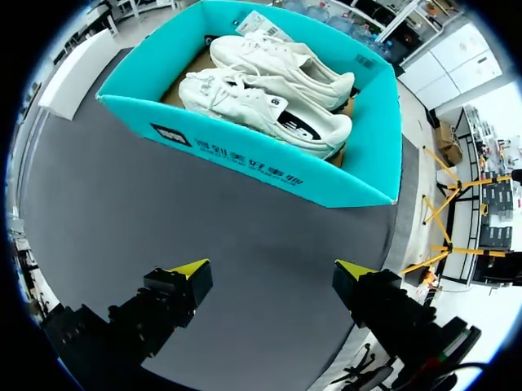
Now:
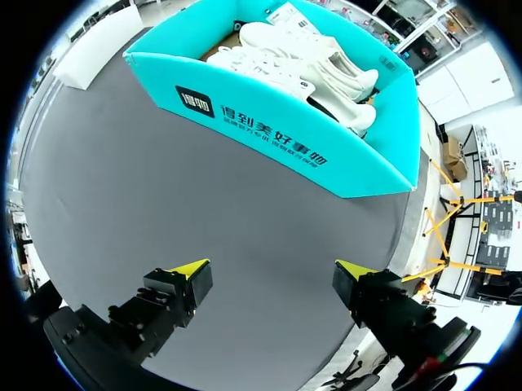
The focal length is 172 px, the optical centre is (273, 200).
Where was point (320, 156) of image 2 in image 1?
[295, 178]
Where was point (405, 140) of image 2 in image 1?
[386, 147]
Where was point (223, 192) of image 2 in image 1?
[211, 216]
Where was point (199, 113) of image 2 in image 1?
[176, 143]
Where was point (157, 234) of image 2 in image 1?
[156, 260]
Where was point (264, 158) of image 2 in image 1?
[246, 178]
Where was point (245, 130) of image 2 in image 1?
[222, 157]
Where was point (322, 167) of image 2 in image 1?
[300, 185]
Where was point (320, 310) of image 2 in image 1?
[317, 314]
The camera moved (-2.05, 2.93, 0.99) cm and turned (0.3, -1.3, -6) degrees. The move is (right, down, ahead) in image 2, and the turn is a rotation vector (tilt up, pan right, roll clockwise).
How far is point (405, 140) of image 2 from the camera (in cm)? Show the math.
In image 1: (386, 147)
Lens distortion: too large to triangulate
Estimated depth ≈ 17.9 cm
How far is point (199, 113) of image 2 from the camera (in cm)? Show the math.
In image 1: (176, 143)
Lens distortion: too large to triangulate
Estimated depth ≈ 21.1 cm
